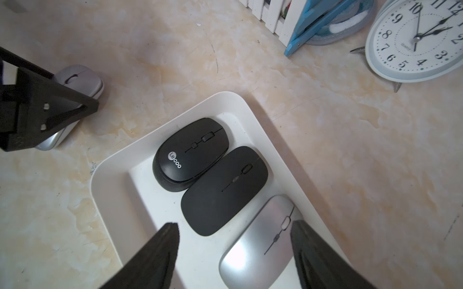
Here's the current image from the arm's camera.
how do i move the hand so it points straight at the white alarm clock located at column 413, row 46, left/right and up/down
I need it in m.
right by 0.227; up by 0.098
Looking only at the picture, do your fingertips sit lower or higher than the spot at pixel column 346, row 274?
higher
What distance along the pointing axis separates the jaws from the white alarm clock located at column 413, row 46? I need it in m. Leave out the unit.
0.171
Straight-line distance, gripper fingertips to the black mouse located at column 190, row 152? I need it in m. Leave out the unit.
0.112
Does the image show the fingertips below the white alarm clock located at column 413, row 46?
yes
